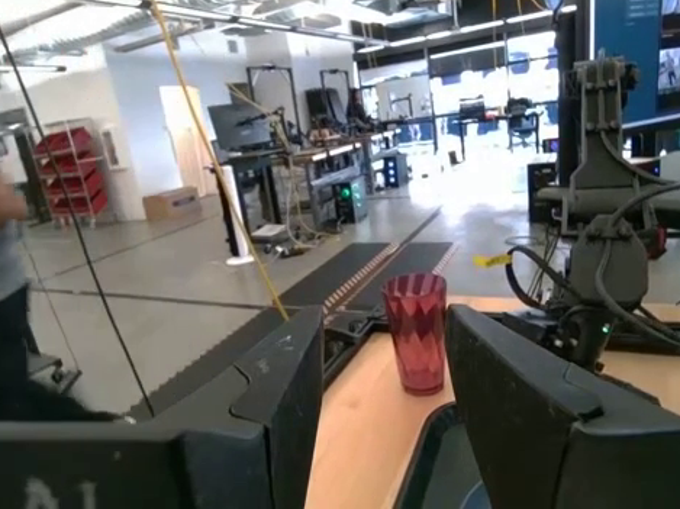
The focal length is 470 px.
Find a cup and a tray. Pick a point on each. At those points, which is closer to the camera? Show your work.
Cup: pixel (415, 292), depth ≈ 67.9 cm
Tray: pixel (441, 485), depth ≈ 50.8 cm
Comparison: 50.8 < 67.9
Answer: tray
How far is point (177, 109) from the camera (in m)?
6.00
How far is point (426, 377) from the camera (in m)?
0.67
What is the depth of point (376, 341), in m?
0.84
